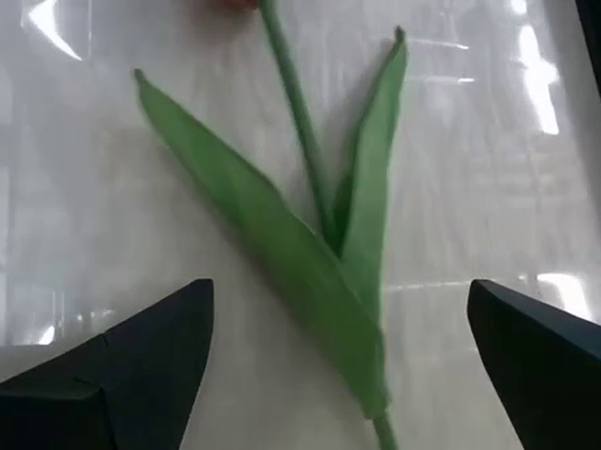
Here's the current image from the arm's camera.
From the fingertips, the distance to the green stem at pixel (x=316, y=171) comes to 4 centimetres.
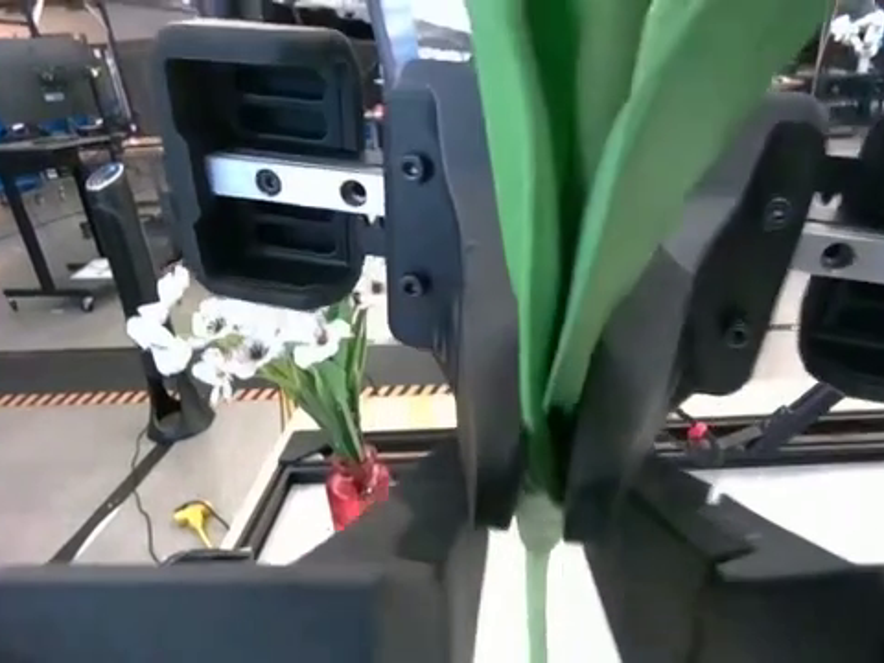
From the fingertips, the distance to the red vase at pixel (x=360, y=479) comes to 37 centimetres.
